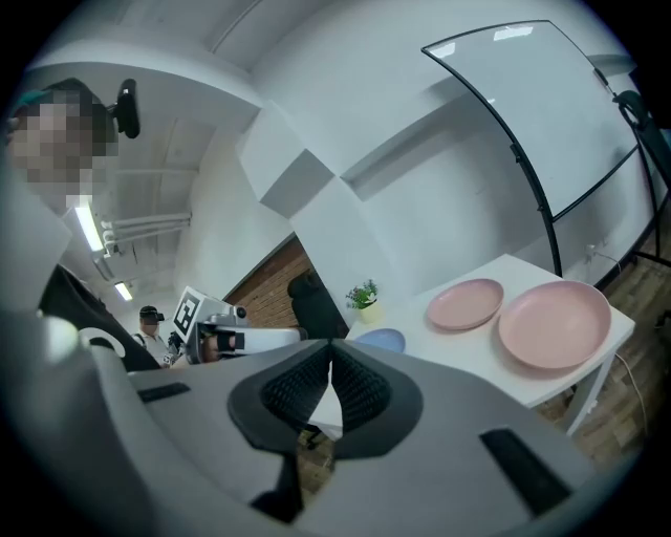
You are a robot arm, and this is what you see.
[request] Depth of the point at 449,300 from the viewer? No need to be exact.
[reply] 0.51 meters
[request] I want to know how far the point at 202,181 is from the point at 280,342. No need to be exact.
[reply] 2.35 meters
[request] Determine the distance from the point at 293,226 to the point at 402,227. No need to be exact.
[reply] 0.65 meters
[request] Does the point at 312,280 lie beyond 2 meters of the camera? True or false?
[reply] false
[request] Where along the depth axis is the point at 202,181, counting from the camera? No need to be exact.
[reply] 1.51 meters
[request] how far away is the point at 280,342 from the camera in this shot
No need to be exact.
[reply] 0.16 meters
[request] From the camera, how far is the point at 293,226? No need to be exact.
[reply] 0.96 meters
